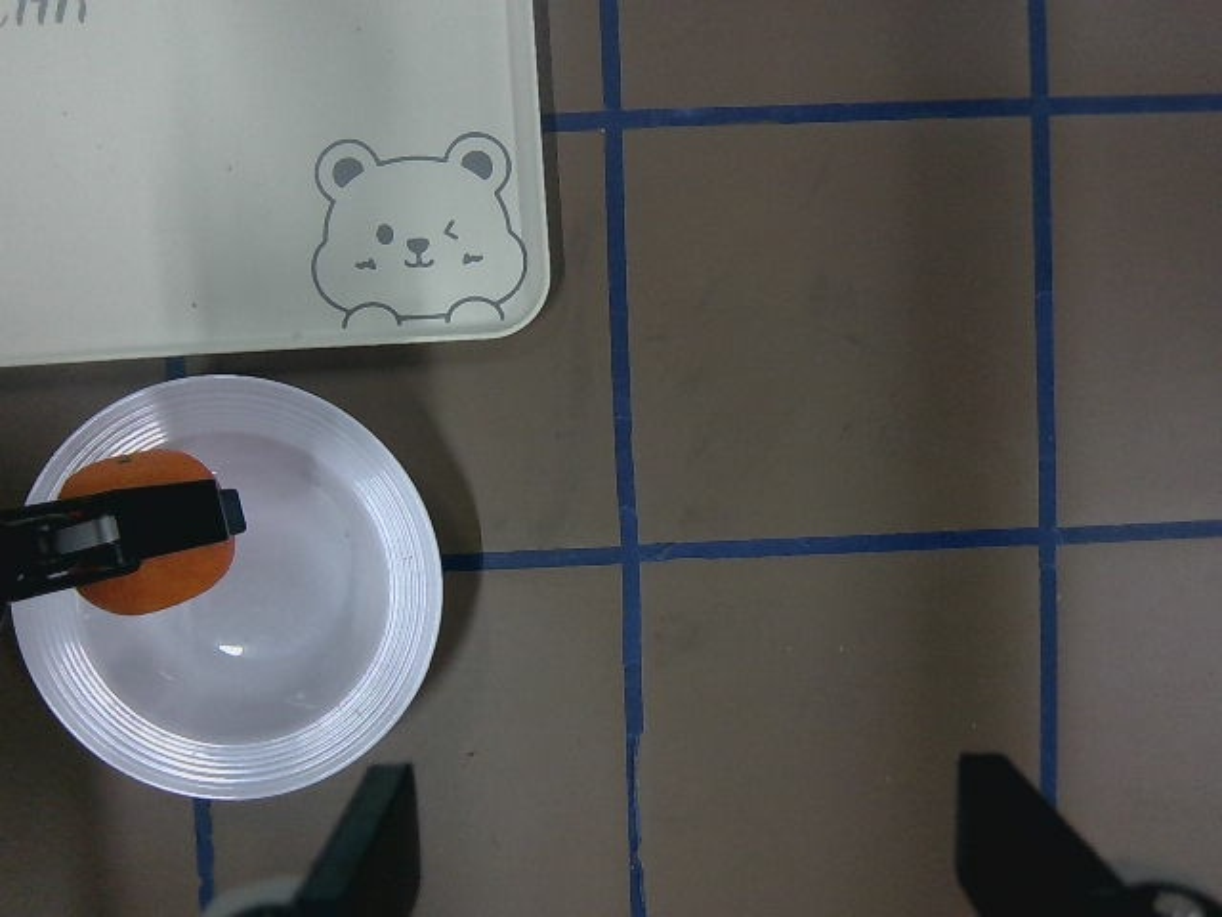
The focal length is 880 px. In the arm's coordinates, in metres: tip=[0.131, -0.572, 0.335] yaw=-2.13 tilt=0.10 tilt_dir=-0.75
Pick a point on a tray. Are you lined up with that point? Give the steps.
Tray: at (270, 172)
Going straight down, the gripper lands at: (628, 565)
Error right in the picture ≈ -0.190 m
Error up in the picture ≈ 0.217 m
Picture right, in the arm's axes = (cos(yaw), sin(yaw)) = (cos(-2.13), sin(-2.13)) = (-0.531, -0.848)
Picture up, in the arm's axes = (-sin(yaw), cos(yaw)) = (0.848, -0.531)
Move = error right × picture right + error up × picture up = -0.190 × (-0.531, -0.848) + 0.217 × (0.848, -0.531) = (0.285, 0.046) m
New position = tip + move = (0.131, -0.572) + (0.285, 0.046) = (0.416, -0.526) m
Length of the move = √(0.285² + 0.046²) = 0.289 m
Lined up (within 0.02 m)? 0.289 ≥ 0.02, so no
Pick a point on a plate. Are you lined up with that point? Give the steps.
Plate: at (243, 692)
Going straight down, the gripper lands at: (628, 565)
Error right in the picture ≈ -0.213 m
Error up in the picture ≈ -0.064 m
Picture right, in the arm's axes = (cos(yaw), sin(yaw)) = (cos(-2.13), sin(-2.13)) = (-0.531, -0.848)
Picture up, in the arm's axes = (-sin(yaw), cos(yaw)) = (0.848, -0.531)
Move = error right × picture right + error up × picture up = -0.213 × (-0.531, -0.848) + (-0.064) × (0.848, -0.531) = (0.059, 0.215) m
New position = tip + move = (0.131, -0.572) + (0.059, 0.215) = (0.190, -0.357) m
Length of the move = √(0.059² + 0.215²) = 0.223 m
Lined up (within 0.02 m)? 0.223 ≥ 0.02, so no
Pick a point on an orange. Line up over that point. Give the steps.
Orange: at (167, 581)
Going straight down, the gripper lands at: (628, 565)
Error right in the picture ≈ -0.196 m
Error up in the picture ≈ 0.012 m
Picture right, in the arm's axes = (cos(yaw), sin(yaw)) = (cos(-2.13), sin(-2.13)) = (-0.531, -0.848)
Picture up, in the arm's axes = (-sin(yaw), cos(yaw)) = (0.848, -0.531)
Move = error right × picture right + error up × picture up = -0.196 × (-0.531, -0.848) + 0.012 × (0.848, -0.531) = (0.114, 0.160) m
New position = tip + move = (0.131, -0.572) + (0.114, 0.160) = (0.245, -0.412) m
Length of the move = √(0.114² + 0.160²) = 0.196 m
Lined up to begin with (within 0.02 m)? 0.196 ≥ 0.02, so no
